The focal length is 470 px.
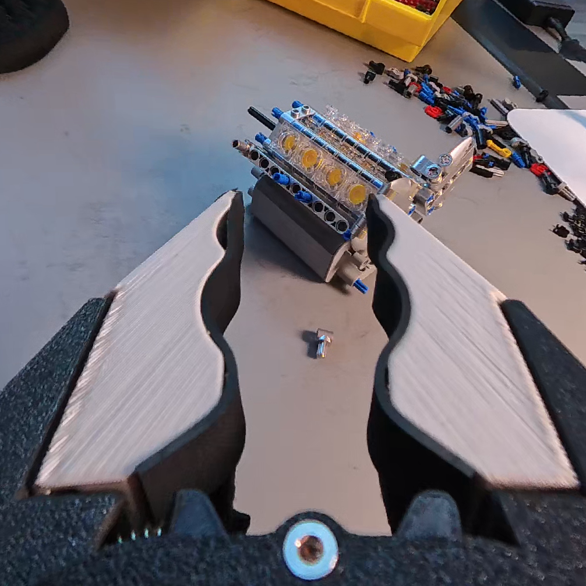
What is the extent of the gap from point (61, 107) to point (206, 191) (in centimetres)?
11.9

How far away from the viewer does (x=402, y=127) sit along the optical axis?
37.8 cm

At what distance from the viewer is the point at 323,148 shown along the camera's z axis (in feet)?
0.745

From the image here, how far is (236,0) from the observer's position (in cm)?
45.6

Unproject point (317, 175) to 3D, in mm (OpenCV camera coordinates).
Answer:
(12, -60, 227)

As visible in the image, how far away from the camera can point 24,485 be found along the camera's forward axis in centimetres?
6.6

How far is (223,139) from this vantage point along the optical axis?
323 millimetres

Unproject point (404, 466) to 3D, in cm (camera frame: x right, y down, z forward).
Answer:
(1.7, 2.6, 7.4)

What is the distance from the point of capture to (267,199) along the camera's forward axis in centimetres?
25.9

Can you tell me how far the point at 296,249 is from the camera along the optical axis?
26.5 cm

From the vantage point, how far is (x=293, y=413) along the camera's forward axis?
0.218 metres

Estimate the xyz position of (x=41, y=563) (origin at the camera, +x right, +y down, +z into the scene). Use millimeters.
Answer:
(-29, 30, 59)

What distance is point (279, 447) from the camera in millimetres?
209

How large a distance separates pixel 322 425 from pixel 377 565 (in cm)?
16.7
